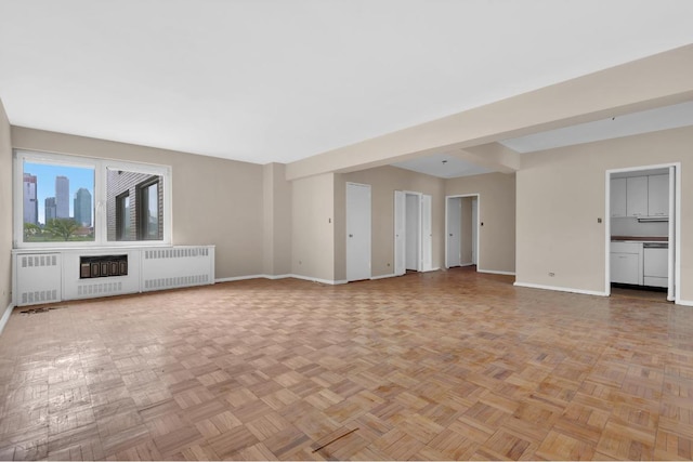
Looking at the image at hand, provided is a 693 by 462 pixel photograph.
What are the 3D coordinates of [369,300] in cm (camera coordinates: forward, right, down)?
(500, 36, 106)

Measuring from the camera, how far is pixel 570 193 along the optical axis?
18.8 ft

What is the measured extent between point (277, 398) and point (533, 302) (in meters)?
4.20

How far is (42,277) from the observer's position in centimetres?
472

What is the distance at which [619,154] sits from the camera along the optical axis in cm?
524

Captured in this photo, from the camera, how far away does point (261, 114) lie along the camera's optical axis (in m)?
4.27

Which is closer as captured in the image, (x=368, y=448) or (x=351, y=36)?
(x=368, y=448)

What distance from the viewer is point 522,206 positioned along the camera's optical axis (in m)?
6.31

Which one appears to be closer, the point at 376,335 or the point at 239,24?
the point at 239,24

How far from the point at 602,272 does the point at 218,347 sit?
5885 millimetres

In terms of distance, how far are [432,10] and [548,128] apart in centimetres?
217

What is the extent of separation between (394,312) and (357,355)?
5.19 feet

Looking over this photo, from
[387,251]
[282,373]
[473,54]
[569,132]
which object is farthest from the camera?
[387,251]

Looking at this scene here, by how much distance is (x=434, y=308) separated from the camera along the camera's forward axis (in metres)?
4.41

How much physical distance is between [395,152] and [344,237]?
2315mm

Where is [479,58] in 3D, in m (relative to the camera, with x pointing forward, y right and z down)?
(2.89, 1.17, -1.52)

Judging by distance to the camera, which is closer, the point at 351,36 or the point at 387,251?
the point at 351,36

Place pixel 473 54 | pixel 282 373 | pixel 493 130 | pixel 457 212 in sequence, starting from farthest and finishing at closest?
pixel 457 212 > pixel 493 130 > pixel 473 54 > pixel 282 373

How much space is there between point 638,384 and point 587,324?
5.33ft

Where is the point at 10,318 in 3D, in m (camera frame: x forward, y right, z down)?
(3.92, -4.02, 1.05)

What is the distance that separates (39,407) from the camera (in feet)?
6.42

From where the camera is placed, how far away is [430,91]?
354cm

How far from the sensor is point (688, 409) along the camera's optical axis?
6.30ft
